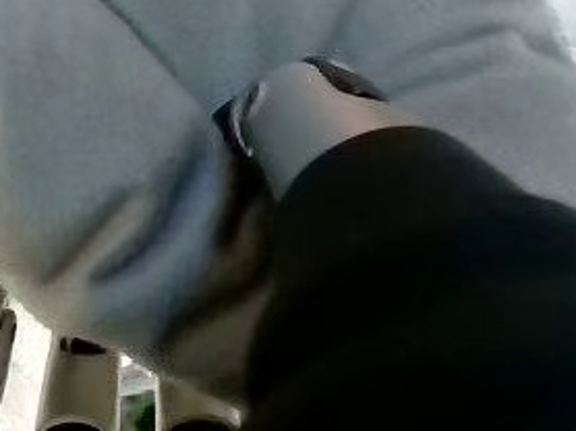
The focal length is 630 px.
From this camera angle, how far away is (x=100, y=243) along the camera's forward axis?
0.231ft

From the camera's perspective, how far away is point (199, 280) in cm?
7.7

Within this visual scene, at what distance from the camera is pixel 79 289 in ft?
0.236

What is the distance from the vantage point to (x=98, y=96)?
7.0 cm

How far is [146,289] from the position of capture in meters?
0.074
